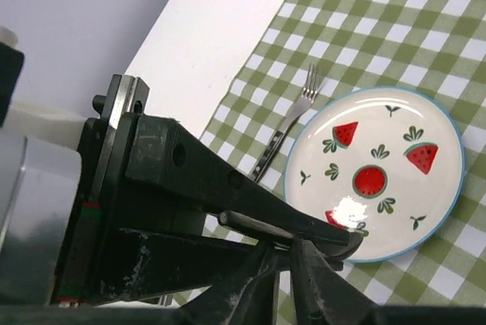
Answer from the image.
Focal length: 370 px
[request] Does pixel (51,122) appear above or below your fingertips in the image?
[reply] above
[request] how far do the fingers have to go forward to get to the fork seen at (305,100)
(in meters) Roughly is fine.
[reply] roughly 0.34 meters
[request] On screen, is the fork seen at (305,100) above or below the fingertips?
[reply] above
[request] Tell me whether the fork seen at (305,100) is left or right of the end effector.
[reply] right
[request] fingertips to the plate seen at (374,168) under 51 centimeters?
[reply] yes
